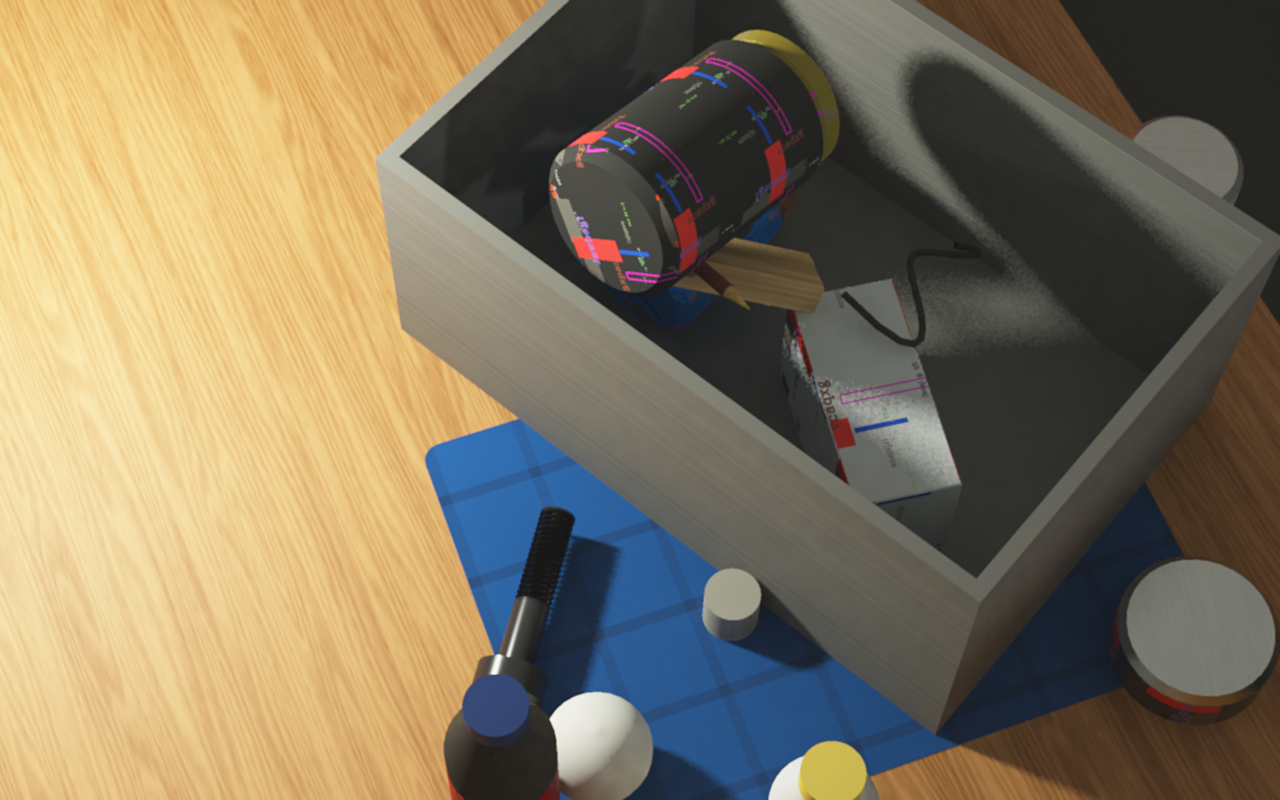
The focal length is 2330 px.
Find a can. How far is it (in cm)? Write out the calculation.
Position in the image: (1194, 640)
Edge pixels: (1119, 603), (1268, 678)
Size in the image = √((1268 − 1119)² + (678 − 603)²) = 167 px
True size ≈ 8.4 cm
Depth = focal length × true size ÷ size in the image = 2330 × 8.4 ÷ 167 = 117.2 cm
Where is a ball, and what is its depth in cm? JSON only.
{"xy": [601, 747], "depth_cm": 115.3}
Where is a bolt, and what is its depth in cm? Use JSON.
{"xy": [532, 605], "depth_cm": 121.8}
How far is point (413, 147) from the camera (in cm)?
119.1
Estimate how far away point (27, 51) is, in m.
1.43
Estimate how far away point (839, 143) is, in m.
1.37
